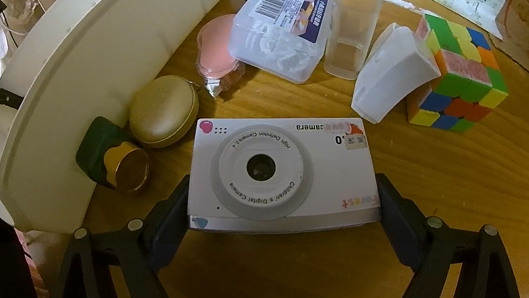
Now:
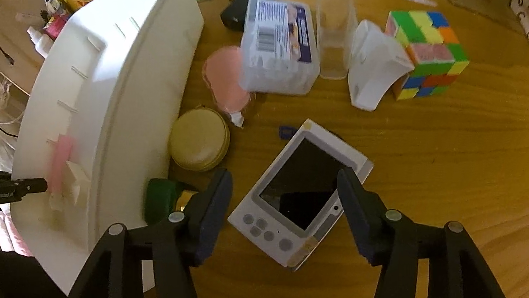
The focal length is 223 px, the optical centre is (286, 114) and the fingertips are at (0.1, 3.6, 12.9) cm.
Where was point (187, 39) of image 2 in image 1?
[200, 0]
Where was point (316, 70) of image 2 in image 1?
[319, 53]
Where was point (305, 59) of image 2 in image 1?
[308, 37]
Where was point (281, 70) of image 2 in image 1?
[277, 42]
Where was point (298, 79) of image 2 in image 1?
[295, 61]
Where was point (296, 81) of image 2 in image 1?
[293, 63]
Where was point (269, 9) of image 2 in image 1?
out of view
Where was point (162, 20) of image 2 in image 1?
out of view
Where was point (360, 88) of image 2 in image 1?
[367, 88]
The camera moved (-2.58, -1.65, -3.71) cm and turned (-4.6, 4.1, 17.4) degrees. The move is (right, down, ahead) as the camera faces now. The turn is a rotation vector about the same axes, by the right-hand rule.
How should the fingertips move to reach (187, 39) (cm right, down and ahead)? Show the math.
Same point in image 1: (200, 0)
Lens distortion: too large to triangulate
Estimated depth: about 20.5 cm
Right of the camera: about -10.1 cm
Down from the camera: about -7.8 cm
From the fingertips = (right, down, depth) - fingertips = (-10.1, -7.8, 20.5) - (0.1, 3.6, 12.9) = (-10.2, -11.4, 7.6) cm
Would closing now pinch that exact spot? no
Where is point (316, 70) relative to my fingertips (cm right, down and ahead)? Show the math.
Same point in image 1: (319, 53)
Lens distortion: small
Corrected for the turn = (319, 53) rotated by (4.6, -4.1, -17.4) degrees = (281, 29)
Disparity in y = 29 - 70 = -41 px
Pixels from centre = 29 - 114 = -85 px
Depth = (focal length * move down - pixels from centre * move ahead) / disparity = (223 * (-1.65) - (-85) * (-3.71)) / (-41) = (-367.95 - 315.35) / (-41) = -683.3 / (-41) = 16.7 cm
Right of the camera = (x - centre x) * depth / focal length = (316 - 286) * 16.7 / 223 = 2.2 cm
Down from the camera = (y - centre y) * depth / focal length = (70 - 114) * 16.7 / 223 = -3.3 cm
From the fingertips = (right, down, depth) - fingertips = (2.2, -3.3, 16.7) - (0.1, 3.6, 12.9) = (2.1, -6.9, 3.8) cm
Would closing now pinch that exact spot? no
